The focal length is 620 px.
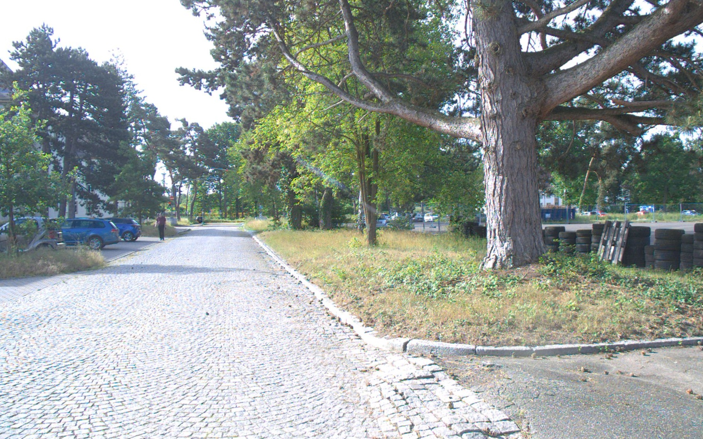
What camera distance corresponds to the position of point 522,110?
10.3m

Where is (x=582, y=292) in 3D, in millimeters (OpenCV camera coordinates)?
(3158, 958, 8388)

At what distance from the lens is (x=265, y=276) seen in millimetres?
15952

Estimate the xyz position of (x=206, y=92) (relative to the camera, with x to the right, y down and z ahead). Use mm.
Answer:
(-8588, -7185, 36622)

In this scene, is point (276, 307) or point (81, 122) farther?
point (81, 122)

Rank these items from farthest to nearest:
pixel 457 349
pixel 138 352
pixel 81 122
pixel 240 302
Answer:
pixel 81 122
pixel 240 302
pixel 138 352
pixel 457 349

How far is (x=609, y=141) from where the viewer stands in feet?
45.5

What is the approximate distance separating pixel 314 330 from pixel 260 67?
27.8ft

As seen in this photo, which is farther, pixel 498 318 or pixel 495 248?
pixel 495 248

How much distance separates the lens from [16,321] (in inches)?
365

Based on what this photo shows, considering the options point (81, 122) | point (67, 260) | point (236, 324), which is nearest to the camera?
point (236, 324)

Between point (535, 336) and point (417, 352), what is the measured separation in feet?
4.47

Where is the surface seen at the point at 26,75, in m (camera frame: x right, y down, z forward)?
(-28.14, -11.91, 53.88)

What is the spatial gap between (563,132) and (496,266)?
23.9 ft

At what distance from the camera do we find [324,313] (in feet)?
32.9

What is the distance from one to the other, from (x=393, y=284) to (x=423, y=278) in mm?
763

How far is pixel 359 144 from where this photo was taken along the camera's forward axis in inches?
864

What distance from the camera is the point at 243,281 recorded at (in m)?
14.7

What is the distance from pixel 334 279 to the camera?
43.2 feet

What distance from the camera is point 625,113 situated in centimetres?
1093

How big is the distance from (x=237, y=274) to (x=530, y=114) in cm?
906

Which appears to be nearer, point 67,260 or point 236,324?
point 236,324

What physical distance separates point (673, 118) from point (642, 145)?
21.7 feet
